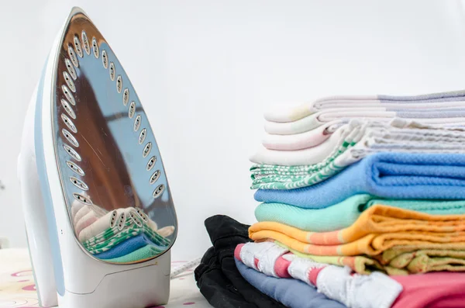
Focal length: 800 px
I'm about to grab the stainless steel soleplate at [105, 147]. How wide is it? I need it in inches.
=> Around 3.8 inches
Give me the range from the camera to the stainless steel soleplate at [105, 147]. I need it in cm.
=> Around 68.8 centimeters
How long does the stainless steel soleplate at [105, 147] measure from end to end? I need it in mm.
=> Around 220 millimeters
